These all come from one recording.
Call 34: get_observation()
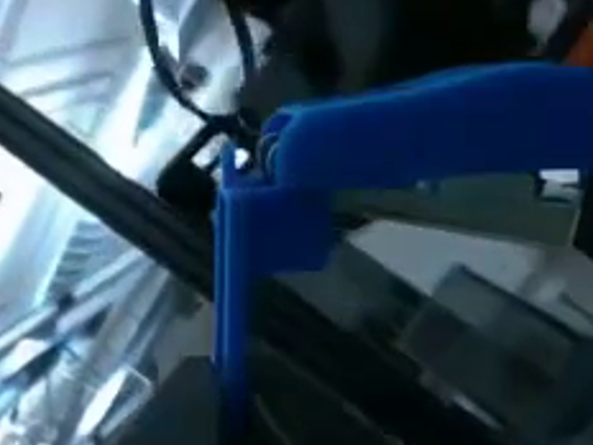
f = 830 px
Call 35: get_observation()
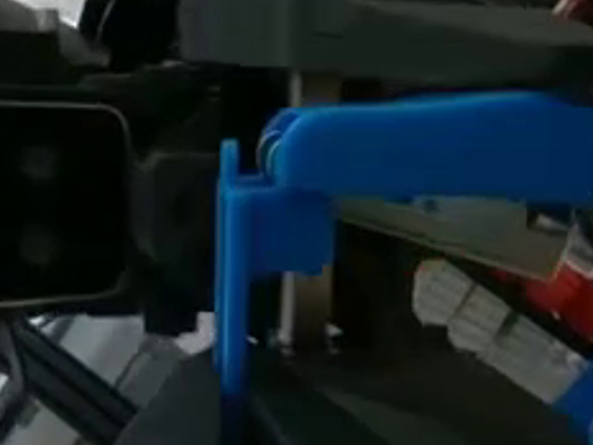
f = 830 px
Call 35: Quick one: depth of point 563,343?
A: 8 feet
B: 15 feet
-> A
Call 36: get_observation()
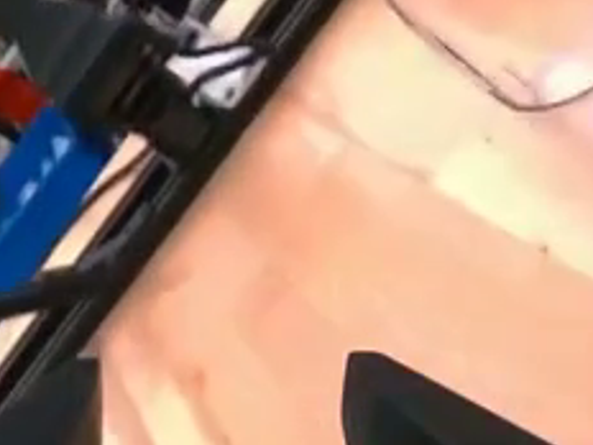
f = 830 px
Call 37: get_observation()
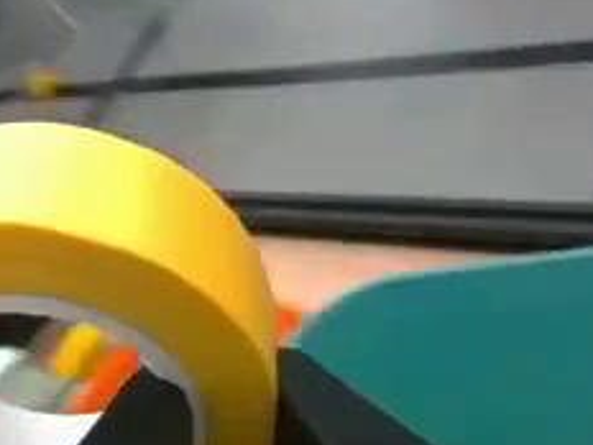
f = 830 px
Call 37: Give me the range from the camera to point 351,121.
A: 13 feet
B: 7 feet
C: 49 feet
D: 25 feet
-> B
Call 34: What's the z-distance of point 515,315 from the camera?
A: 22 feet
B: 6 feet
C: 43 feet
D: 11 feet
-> D
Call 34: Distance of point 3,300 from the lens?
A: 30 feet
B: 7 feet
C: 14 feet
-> C
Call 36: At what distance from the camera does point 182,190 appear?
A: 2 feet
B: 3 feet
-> A
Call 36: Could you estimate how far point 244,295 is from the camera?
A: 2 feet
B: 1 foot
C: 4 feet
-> A
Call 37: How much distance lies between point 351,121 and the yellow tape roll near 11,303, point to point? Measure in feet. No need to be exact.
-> 6 feet
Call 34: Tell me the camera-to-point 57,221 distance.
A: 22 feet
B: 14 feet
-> B
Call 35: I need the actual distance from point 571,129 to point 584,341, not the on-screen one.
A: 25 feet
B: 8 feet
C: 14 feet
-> B
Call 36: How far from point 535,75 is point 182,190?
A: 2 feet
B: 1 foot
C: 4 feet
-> B
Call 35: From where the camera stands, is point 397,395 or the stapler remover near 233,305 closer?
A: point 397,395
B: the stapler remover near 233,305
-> B
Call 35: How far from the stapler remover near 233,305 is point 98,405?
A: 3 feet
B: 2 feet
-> B
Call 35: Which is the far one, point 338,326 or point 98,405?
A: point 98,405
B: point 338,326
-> A
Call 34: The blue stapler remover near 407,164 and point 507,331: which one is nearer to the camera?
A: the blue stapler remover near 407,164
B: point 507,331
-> A
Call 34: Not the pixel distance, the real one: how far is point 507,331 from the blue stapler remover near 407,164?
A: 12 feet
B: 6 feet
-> A
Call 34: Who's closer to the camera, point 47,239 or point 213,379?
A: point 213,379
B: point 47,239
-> A
